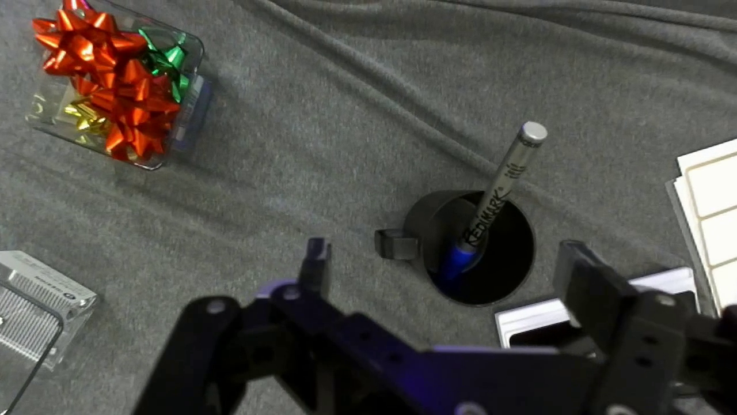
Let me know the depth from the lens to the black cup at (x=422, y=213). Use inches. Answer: Approximately 14.4 inches
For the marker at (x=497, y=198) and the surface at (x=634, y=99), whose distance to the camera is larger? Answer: The surface at (x=634, y=99)
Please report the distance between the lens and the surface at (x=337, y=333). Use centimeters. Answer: Approximately 9.1 centimeters
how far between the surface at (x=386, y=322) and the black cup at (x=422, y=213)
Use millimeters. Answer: Approximately 123 millimeters
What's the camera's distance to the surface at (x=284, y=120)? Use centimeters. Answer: Approximately 39.4 centimeters
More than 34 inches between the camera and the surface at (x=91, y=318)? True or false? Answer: False
